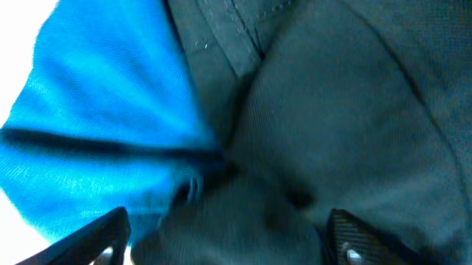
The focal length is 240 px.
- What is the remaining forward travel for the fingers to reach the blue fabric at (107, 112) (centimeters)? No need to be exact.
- 3 cm.
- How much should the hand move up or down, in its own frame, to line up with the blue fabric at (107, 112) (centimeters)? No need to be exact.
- Up: 3 cm.
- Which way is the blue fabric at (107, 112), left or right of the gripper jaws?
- Left.
